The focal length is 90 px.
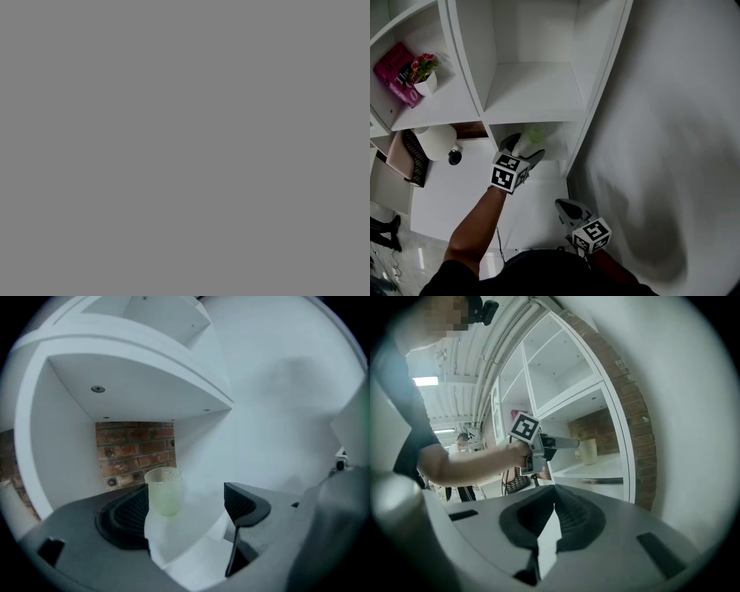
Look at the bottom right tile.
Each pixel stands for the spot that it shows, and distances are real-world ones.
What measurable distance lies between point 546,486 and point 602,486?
18.72 inches

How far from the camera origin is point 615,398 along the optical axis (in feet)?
0.583

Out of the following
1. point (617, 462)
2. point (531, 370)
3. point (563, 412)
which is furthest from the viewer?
point (531, 370)

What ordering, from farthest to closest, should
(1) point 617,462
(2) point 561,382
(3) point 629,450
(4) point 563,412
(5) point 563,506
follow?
(2) point 561,382 → (4) point 563,412 → (1) point 617,462 → (3) point 629,450 → (5) point 563,506

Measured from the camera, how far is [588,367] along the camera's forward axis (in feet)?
1.290

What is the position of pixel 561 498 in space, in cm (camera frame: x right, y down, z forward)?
(0.8, 6.1, 8.6)

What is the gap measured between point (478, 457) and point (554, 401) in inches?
11.35

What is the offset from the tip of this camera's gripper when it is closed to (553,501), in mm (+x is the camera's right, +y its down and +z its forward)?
(6, 21, -8)

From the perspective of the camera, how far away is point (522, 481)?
84.4 cm

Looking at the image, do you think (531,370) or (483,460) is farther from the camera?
(531,370)

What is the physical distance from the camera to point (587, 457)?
1.058ft

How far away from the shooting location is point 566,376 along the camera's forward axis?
48.5 cm

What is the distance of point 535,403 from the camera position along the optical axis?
360mm

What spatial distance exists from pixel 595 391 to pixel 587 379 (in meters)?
0.043

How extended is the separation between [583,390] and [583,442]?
180 mm

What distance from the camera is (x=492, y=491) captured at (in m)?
1.322

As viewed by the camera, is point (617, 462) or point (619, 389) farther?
point (619, 389)

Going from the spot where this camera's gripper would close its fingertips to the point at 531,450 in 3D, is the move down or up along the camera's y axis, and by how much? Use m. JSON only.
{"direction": "up", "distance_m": 0.034}

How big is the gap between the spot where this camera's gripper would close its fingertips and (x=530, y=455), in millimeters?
129

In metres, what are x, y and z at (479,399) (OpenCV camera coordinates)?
(-1.849, -1.051, 1.612)

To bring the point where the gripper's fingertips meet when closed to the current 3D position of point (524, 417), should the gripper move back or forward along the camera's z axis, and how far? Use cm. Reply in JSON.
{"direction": "forward", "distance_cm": 9.7}

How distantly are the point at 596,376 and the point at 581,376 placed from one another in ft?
1.041

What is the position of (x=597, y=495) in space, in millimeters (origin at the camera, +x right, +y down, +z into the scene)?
(41, 51, 71)

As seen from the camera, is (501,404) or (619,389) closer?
(619,389)

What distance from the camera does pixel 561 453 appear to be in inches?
16.72

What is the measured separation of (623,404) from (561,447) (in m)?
0.453

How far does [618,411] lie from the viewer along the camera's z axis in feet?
0.589
